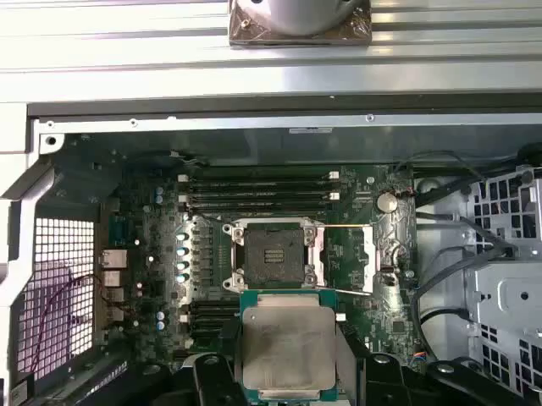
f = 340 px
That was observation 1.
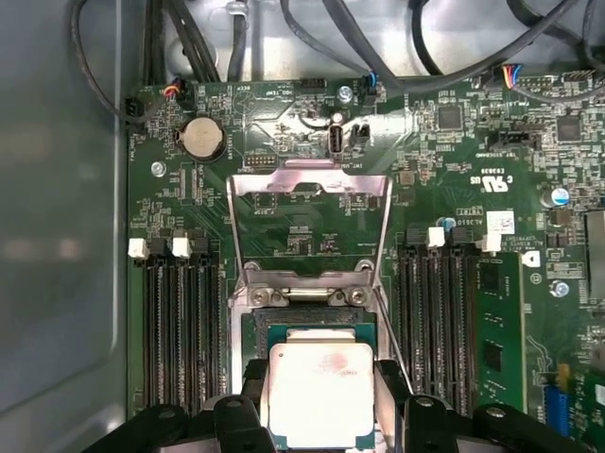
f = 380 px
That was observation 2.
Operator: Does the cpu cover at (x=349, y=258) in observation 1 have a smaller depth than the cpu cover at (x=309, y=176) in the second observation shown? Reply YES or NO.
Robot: NO
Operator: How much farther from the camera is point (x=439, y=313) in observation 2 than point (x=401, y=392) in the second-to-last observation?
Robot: 8.7 cm
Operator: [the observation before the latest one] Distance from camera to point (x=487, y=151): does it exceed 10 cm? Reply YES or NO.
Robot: YES
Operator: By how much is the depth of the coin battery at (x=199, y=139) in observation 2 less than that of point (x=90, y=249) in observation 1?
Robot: 11.5 cm
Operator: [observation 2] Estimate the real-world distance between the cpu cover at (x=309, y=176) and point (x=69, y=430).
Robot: 13.6 cm
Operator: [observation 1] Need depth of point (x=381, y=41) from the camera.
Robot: 37.6 cm
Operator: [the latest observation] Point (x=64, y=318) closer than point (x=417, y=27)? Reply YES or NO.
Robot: YES
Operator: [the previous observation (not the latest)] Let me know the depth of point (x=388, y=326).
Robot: 32.8 cm
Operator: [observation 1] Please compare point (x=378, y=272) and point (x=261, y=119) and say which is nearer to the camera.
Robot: point (x=261, y=119)
